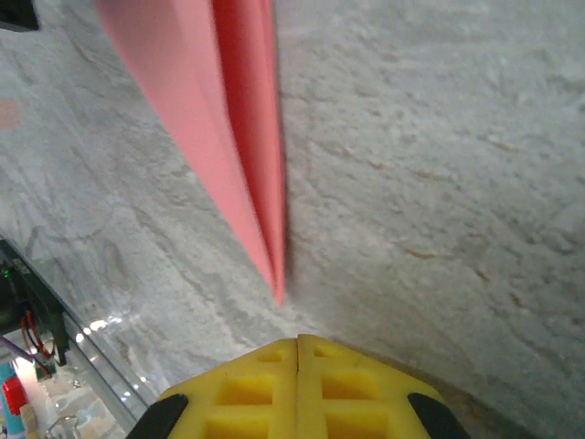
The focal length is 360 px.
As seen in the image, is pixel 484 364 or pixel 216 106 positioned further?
pixel 216 106

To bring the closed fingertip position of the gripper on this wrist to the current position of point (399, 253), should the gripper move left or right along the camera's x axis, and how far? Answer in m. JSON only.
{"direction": "right", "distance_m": 0.022}

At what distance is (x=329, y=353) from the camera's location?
0.081m

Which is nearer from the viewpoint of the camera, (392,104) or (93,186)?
(392,104)

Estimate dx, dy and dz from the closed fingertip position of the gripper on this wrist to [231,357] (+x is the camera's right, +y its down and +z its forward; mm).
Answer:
(-25, 17, 42)

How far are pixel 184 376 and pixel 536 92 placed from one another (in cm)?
17.4

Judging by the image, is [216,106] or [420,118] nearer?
[420,118]

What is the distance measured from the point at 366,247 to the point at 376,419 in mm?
36

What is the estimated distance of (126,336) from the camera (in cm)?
21.3

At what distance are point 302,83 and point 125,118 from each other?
96 millimetres

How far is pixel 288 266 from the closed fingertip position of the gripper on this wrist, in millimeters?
24

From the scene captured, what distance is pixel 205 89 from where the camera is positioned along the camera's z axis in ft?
0.352

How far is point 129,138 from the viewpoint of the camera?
5.89 inches

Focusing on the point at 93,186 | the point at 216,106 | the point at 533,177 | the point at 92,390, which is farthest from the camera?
the point at 92,390

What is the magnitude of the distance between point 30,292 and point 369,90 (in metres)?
0.399

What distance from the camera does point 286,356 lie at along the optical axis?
0.080 metres

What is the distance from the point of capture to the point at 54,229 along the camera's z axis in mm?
265

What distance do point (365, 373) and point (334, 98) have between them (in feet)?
0.192

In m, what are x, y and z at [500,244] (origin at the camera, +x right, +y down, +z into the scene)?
(0.037, 0.004, 0.064)

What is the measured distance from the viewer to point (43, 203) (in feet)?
0.878

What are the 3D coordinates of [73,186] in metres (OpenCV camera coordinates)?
(-0.131, -0.020, 0.211)

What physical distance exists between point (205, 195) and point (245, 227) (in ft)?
0.077

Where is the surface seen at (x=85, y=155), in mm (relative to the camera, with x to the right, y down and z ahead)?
(-110, -34, 187)

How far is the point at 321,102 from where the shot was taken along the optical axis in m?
0.082

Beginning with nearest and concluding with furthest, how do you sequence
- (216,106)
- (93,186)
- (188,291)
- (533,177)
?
(533,177) < (216,106) < (188,291) < (93,186)

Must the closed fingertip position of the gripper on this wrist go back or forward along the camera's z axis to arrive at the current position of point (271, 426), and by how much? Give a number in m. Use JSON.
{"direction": "back", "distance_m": 0.038}

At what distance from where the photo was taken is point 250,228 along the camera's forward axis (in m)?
0.106
